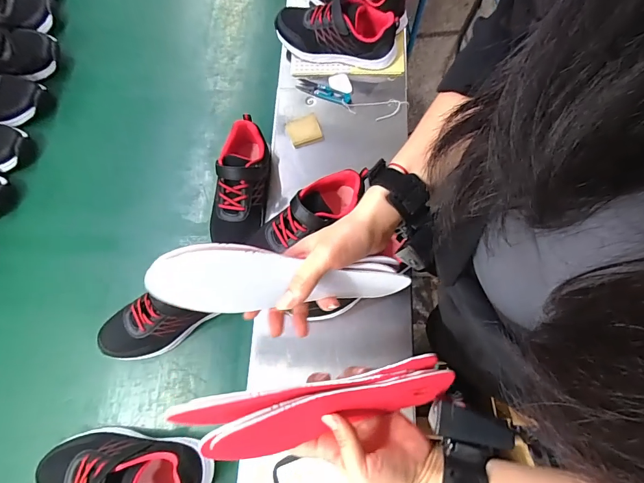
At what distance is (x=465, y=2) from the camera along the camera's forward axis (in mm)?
1497

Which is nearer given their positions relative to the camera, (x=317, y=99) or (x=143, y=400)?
(x=143, y=400)

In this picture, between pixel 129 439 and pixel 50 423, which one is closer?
pixel 129 439

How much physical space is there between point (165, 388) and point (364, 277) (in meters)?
0.407

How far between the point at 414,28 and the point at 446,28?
0.193 meters

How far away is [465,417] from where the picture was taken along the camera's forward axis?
32.3 centimetres

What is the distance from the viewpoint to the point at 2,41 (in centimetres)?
70.2

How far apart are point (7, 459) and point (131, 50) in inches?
29.68

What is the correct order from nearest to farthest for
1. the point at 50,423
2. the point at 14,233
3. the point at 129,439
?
the point at 129,439 → the point at 50,423 → the point at 14,233

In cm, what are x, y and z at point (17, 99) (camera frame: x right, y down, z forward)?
(-56.9, -26.7, 70.7)

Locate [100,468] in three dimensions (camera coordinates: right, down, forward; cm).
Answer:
(-28.1, 28.8, 47.5)

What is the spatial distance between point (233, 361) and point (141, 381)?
14.3cm

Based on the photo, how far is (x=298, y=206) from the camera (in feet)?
1.666

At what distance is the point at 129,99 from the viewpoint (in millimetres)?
751

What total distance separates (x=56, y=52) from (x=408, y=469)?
0.936 meters

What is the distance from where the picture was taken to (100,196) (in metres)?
0.659

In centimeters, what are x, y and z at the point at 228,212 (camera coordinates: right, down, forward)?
(-14.6, -4.6, 58.0)

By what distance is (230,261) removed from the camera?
11.28 inches

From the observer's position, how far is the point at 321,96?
66.8cm

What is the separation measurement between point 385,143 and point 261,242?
0.280 m

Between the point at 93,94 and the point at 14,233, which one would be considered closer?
the point at 14,233

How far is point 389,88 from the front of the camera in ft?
2.222

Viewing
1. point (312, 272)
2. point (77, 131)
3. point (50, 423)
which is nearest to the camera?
point (312, 272)
